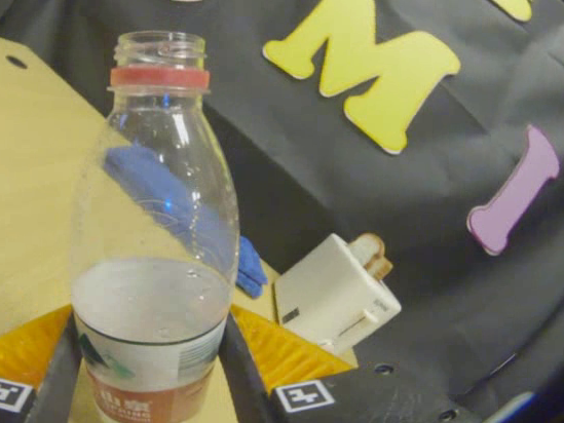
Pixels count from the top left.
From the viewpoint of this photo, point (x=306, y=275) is 22 inches away.
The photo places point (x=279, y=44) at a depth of 24 inches.
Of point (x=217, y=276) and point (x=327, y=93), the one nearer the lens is point (x=217, y=276).
